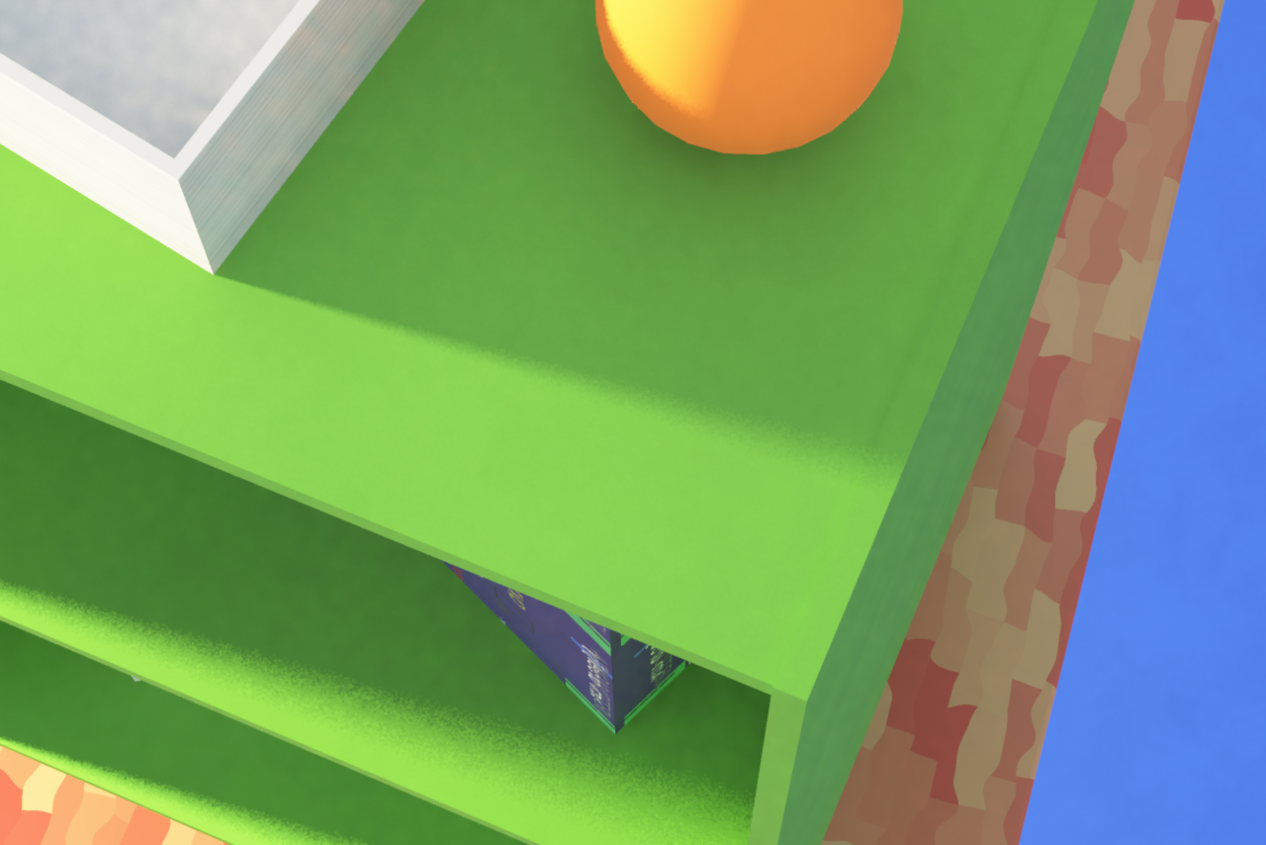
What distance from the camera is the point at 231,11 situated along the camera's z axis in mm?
571

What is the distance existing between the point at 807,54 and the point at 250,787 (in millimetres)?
597

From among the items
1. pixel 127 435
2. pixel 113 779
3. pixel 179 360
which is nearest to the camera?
pixel 179 360

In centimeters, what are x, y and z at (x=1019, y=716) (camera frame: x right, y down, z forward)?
(15.3, 11.6, 105.9)

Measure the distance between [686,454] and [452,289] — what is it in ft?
0.197

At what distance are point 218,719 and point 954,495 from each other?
0.304 meters

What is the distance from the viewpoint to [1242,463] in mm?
1875

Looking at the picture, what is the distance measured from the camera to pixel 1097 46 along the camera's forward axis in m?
0.666

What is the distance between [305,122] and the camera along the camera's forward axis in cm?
55.3

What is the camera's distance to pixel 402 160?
562 mm

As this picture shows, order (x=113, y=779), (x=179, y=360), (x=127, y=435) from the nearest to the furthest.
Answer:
(x=179, y=360) → (x=127, y=435) → (x=113, y=779)

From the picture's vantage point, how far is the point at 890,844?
1.041 m

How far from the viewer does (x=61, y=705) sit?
1056 mm

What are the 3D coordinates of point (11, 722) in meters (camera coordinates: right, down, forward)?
(-0.245, 0.118, 1.054)

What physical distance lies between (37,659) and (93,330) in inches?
21.31

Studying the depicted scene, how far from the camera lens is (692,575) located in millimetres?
529

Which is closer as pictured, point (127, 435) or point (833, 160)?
point (833, 160)

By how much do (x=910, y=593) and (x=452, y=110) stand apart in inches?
15.27

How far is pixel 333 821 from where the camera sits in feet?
3.408

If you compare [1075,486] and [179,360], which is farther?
[1075,486]

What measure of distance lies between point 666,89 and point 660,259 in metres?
0.042

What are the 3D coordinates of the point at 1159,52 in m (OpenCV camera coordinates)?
(0.229, -0.161, 1.164)
